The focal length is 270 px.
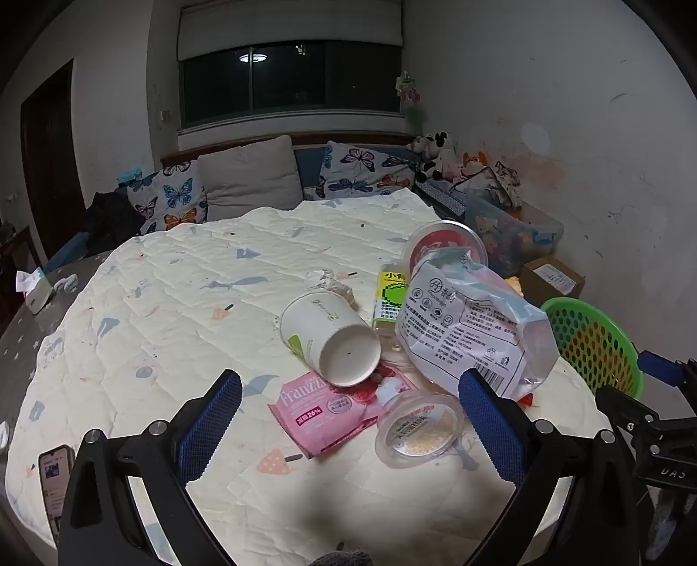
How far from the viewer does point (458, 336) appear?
0.144 m

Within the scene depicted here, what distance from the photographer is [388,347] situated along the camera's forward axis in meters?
0.226

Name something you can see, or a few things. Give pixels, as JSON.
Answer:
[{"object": "white paper cup", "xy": [330, 340]}]

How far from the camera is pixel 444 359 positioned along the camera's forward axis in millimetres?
145

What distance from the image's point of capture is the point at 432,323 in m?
0.163

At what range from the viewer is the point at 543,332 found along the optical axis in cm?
12.0

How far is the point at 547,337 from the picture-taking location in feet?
0.391

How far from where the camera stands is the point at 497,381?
0.122 m

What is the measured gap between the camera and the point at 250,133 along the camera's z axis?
162.7 cm
